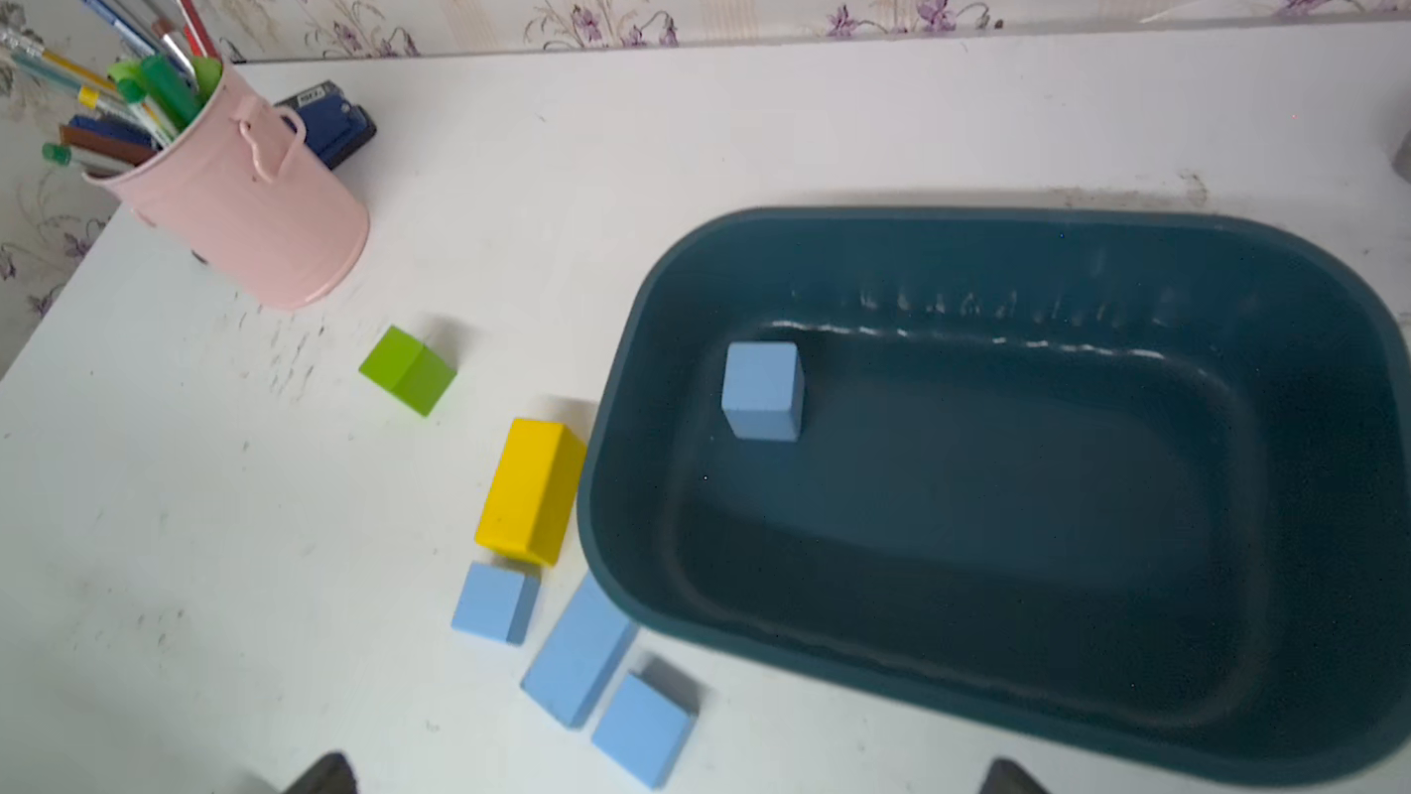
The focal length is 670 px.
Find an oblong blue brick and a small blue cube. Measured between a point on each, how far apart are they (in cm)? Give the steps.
Oblong blue brick: pixel (578, 650), depth ≈ 28.0 cm
Small blue cube: pixel (494, 602), depth ≈ 30.0 cm
Difference across the image ≈ 4.3 cm
Depth difference = 30.0 − 28.0 = 2.0 cm
Straight-line distance = √(difference across the image² + depth difference²) = √(4.3² + 2.0²) = 4.7 cm
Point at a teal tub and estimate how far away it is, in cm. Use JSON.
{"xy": [1322, 546], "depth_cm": 20.8}
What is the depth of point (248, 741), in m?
0.322
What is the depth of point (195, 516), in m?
0.393
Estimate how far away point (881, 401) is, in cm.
29.9
